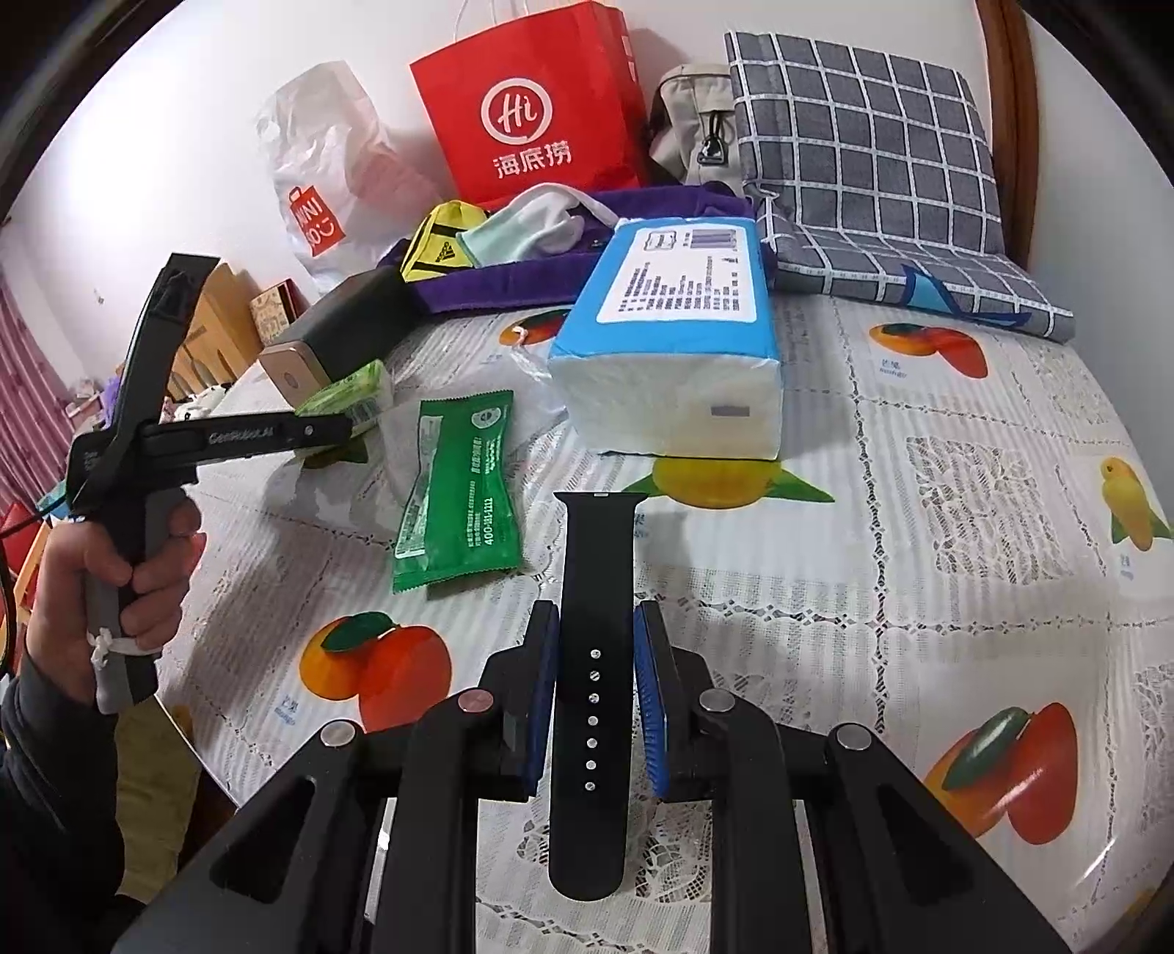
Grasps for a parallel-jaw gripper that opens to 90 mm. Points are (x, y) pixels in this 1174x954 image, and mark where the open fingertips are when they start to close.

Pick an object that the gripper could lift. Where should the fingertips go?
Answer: [[404, 495], [534, 461]]

